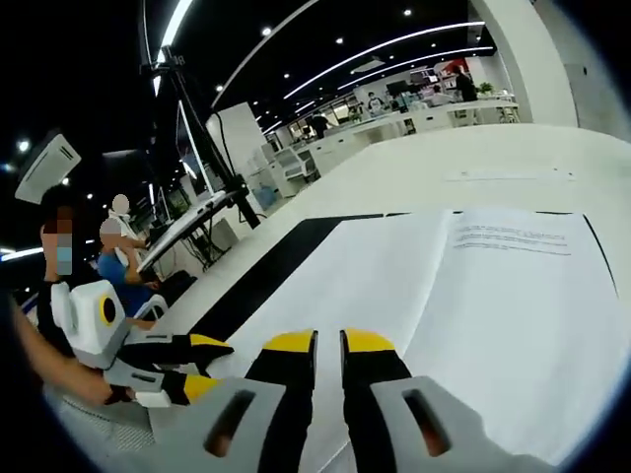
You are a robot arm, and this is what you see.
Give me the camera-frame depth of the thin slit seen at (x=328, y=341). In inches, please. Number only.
6.1
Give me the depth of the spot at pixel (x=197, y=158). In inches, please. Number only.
13.7
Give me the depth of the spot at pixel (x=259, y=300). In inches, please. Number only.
10.0
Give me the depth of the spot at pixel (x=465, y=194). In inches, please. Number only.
9.8
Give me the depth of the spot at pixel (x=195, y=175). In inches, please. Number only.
17.2
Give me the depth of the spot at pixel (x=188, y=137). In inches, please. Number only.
13.1
